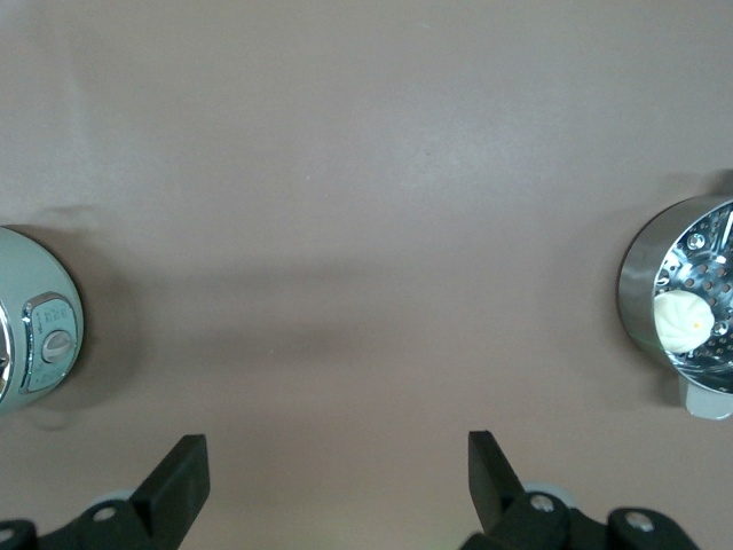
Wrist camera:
Operator: please estimate depth for pixel (641, 276)
Round it. Reply in plain English.
Robot: Pixel (641, 276) appears at a camera distance of 53 centimetres.
Operator: depth from camera for pixel (309, 182)
Round it. Reply in plain English.
Robot: Pixel (309, 182) lies at roughly 57 centimetres from the camera.
Operator: quick q: pixel (104, 395) under 100 centimetres from the cam?
Robot: Yes.
Operator: Checking: how far is pixel (641, 276) from pixel (677, 280)? Round it. Reply in plain English.
Robot: The vector from pixel (641, 276) to pixel (677, 280) has a length of 9 centimetres.
Operator: distance from camera to pixel (665, 508)? Round it. Reply in plain English.
Robot: Pixel (665, 508) sits 63 centimetres from the camera.
Operator: Say the depth of pixel (550, 389). Round it. Reply in plain English.
Robot: The estimated depth of pixel (550, 389) from the camera is 61 centimetres.
Operator: In this picture, how far from the camera is pixel (1, 150)? Round it. Reply in plain English.
Robot: The camera is separated from pixel (1, 150) by 58 centimetres.
Operator: distance from pixel (550, 389) to pixel (104, 395)? Round it. Reply in plain English.
Robot: Taking depth into account, pixel (550, 389) and pixel (104, 395) are 63 centimetres apart.
